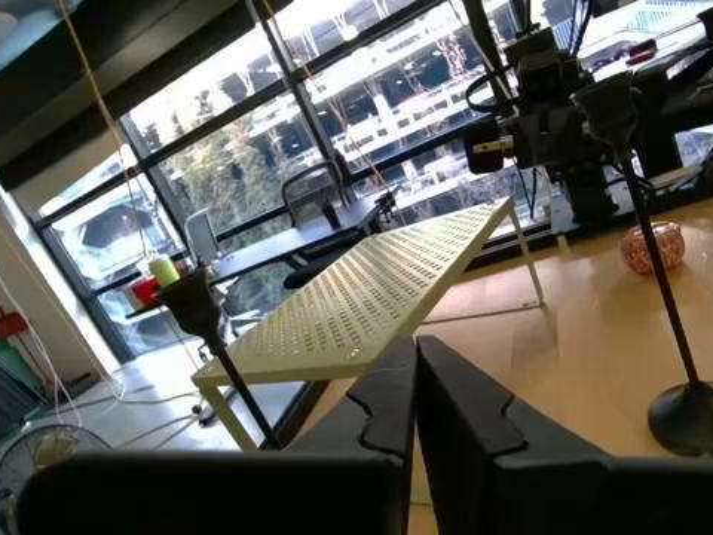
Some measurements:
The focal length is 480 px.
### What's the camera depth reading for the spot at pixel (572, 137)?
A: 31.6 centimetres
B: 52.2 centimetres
B: 52.2 centimetres

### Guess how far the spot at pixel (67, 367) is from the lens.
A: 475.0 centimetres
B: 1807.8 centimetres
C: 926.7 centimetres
A: 475.0 centimetres

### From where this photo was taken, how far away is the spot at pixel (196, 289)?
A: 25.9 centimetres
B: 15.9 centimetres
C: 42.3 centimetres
A: 25.9 centimetres

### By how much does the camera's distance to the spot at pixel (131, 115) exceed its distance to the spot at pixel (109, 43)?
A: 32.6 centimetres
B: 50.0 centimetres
B: 50.0 centimetres

